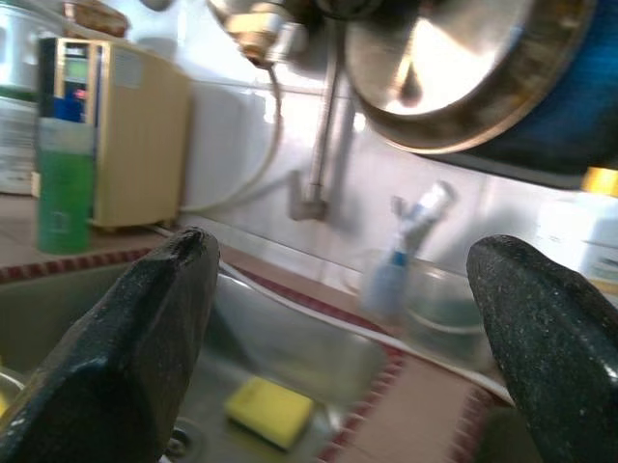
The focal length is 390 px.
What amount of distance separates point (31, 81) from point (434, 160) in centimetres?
74.0

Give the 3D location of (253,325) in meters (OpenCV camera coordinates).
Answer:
(-0.080, 0.143, 0.561)

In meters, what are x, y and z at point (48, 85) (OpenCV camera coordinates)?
(-0.425, -0.231, 0.631)

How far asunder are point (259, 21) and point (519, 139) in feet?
0.960

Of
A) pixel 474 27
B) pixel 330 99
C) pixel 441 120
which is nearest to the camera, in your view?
pixel 474 27

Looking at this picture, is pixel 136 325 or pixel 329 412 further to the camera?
pixel 329 412

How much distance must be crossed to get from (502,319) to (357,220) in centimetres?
48.0

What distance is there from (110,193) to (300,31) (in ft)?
1.258

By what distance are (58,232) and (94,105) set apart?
196 millimetres

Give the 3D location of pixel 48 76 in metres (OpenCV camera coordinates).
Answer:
(-0.423, -0.245, 0.629)

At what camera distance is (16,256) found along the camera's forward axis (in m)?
0.482

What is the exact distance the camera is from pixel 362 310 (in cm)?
50.0

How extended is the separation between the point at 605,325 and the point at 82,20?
0.803 m

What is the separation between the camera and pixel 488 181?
18.52 inches

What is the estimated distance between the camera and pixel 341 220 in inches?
22.67

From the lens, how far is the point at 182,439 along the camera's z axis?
461mm

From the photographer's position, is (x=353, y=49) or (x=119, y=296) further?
(x=353, y=49)

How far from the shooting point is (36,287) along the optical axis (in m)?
0.463

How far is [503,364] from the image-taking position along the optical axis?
0.083m

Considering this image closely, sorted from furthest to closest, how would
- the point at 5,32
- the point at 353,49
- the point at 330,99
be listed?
the point at 5,32 > the point at 330,99 > the point at 353,49

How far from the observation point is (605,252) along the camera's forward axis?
33.7 cm

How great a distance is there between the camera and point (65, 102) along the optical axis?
497 mm

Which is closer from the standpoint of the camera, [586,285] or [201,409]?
[586,285]
